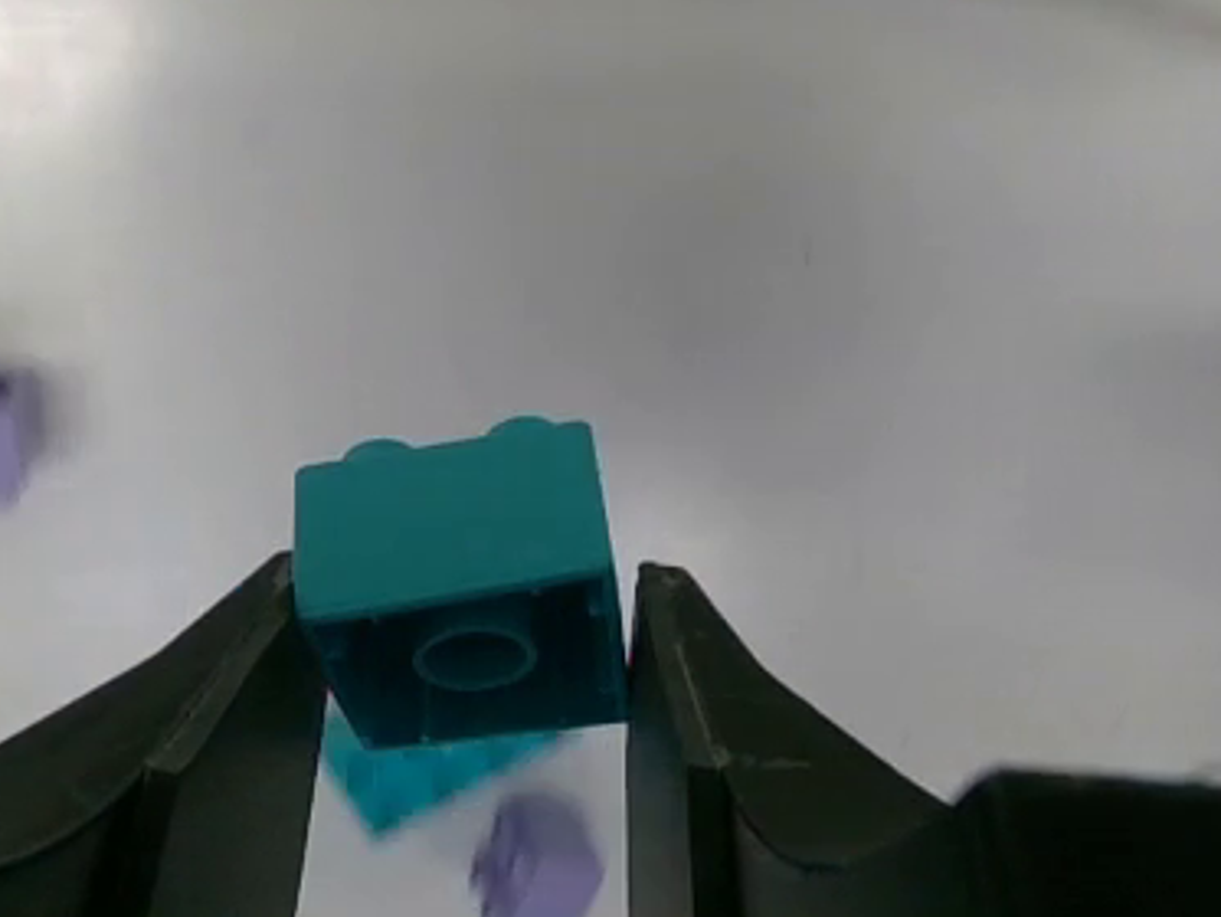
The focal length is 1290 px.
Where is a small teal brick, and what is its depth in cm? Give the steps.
Position in the image: (456, 597)
Edges: (300, 608), (614, 563)
Size in the image = sqrt((614 - 300)^2 + (608 - 563)^2) = 317 px
Actual size ≈ 3.0 cm
Depth = focal length * actual size / size in the image = 1290 * 3.0 / 317 = 12.2 cm
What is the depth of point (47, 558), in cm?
31.0
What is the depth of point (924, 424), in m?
0.349
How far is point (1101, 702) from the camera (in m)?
0.394
